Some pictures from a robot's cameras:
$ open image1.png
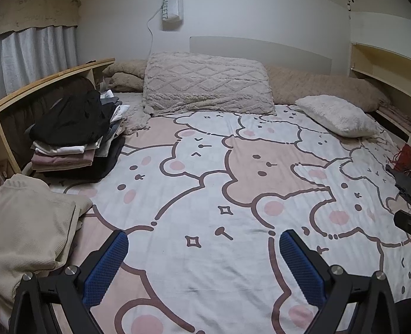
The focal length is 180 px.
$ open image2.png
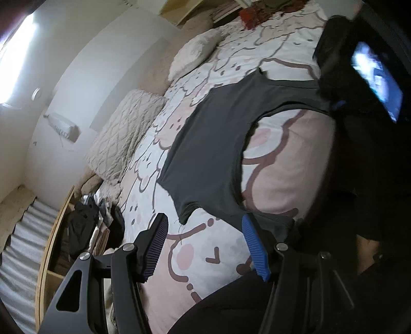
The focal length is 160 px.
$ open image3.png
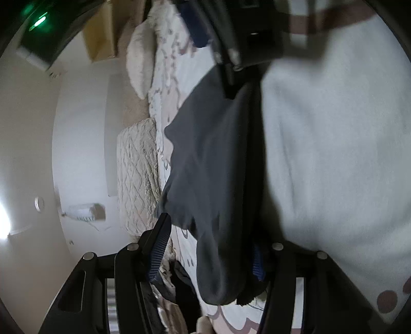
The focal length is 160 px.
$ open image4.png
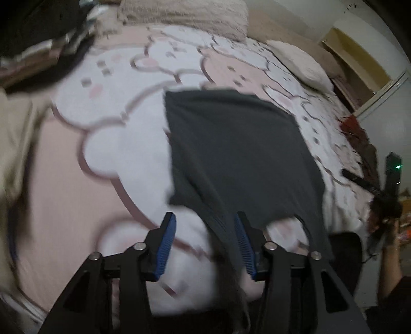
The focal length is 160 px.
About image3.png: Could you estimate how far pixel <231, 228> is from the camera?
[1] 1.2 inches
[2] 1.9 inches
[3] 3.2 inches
3
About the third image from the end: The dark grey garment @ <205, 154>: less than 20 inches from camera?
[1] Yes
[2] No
1
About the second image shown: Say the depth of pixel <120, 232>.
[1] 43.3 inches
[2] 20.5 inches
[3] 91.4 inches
2
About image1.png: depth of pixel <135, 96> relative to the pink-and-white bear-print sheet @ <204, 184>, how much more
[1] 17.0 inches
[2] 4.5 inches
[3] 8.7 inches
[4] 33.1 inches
1
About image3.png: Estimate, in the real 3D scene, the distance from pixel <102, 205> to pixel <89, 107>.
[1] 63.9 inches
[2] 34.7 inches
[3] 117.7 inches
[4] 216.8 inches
2
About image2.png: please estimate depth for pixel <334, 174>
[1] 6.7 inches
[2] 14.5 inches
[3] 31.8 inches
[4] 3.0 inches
1
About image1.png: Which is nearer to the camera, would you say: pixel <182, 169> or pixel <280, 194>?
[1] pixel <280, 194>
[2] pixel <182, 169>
1
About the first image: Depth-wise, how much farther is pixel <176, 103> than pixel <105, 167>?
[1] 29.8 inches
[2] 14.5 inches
2
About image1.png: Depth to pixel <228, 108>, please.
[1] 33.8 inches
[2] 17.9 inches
1
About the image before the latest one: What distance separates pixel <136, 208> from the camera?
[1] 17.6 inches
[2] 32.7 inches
2
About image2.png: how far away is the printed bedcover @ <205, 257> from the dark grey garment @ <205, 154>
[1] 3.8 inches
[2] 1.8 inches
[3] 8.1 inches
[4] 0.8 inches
3
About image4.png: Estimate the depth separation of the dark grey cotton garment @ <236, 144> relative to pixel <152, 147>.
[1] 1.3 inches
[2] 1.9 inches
2
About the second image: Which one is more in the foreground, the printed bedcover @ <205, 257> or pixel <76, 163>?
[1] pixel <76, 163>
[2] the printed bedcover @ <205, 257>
2
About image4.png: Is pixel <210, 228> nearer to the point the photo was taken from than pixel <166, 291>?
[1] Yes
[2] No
2
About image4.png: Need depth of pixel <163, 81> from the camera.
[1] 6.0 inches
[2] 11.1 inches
2
